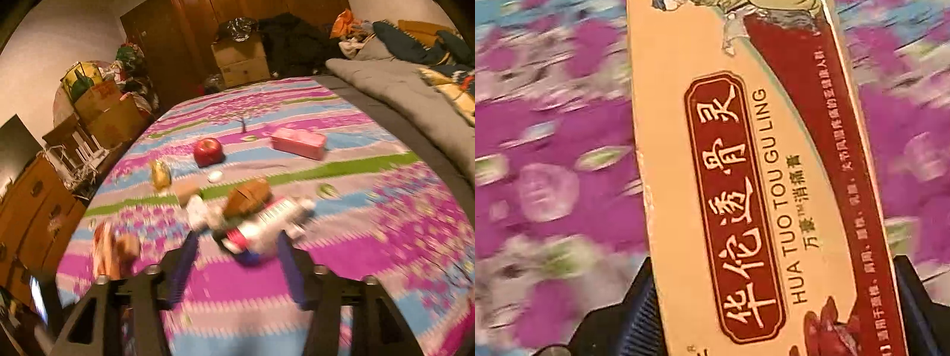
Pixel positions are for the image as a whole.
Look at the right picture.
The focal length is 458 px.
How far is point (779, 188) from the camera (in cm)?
10.2
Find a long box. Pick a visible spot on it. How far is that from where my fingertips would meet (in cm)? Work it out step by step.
Where the fingertips would meet: pixel (778, 277), depth ≈ 13.1 cm
Long box: pixel (753, 144), depth ≈ 10.5 cm
Ahead = object depth - fingertip depth = 10.5 - 13.1 = -2.6 cm
Right of the fingertips ≈ -0.6 cm
Down from the fingertips ≈ -3.8 cm
Distance = sqrt(ahead^2 + right^2 + down^2) = sqrt((-2.6)^2 + (-0.6)^2 + (-3.8)^2) = 4.6 cm
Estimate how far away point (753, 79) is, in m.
0.11
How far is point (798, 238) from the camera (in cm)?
9.8
